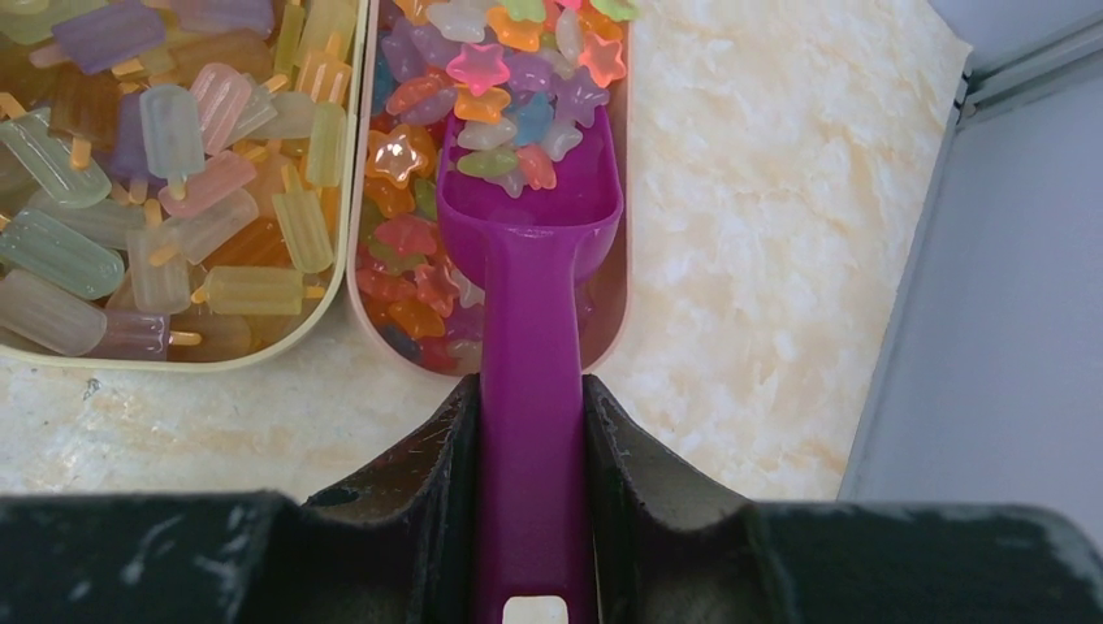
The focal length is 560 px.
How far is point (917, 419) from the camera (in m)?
0.334
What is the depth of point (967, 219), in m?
0.404
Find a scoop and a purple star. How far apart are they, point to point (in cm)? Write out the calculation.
Scoop: pixel (526, 243), depth ~ 15.0 cm
Purple star: pixel (580, 96), depth ~ 21.1 cm
Offset in the image plane ~ 6.5 cm
Depth offset = 21.1 - 15.0 = 6.1 cm
Straight-line distance = sqrt(offset in the image plane**2 + depth offset**2) = sqrt(6.5**2 + 6.1**2) = 8.9 cm
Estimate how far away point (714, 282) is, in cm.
28.2
